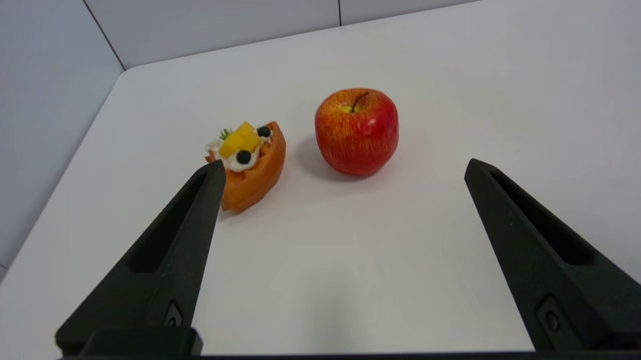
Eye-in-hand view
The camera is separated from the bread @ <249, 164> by 0.290m.
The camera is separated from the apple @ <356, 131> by 0.272m.
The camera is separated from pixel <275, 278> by 0.253m.
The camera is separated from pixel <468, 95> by 0.394m.
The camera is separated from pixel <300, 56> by 0.526m.
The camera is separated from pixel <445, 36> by 0.514m.
